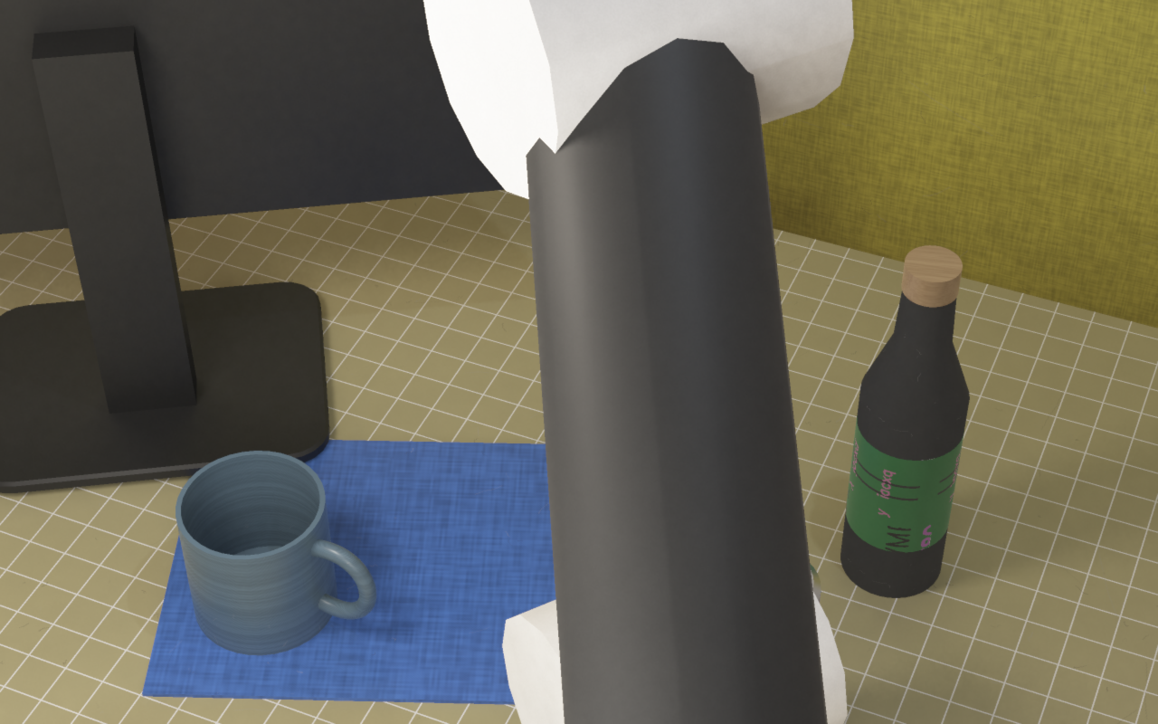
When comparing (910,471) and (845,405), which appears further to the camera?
(845,405)

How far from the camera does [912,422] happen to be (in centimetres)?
113.2

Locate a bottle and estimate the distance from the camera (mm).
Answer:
[908,438], 1139 mm

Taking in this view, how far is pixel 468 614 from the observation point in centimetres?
121.7

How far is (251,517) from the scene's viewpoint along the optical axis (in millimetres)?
1232

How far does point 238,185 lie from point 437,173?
119mm

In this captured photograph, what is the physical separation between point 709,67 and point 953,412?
0.471 m

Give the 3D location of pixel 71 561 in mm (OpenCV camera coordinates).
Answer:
(-304, 119, 1252)

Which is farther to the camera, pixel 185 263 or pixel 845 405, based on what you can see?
pixel 185 263

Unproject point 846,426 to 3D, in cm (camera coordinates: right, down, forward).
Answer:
(17.0, 4.1, 133.3)

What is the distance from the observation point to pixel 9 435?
4.305 feet

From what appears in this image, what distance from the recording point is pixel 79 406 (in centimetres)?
133.1

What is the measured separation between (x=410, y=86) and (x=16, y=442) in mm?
341

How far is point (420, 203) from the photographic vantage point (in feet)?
4.929

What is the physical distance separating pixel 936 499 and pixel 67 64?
53.9 centimetres

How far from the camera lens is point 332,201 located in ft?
4.167

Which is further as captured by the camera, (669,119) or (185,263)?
(185,263)

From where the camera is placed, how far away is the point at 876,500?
1.180 metres
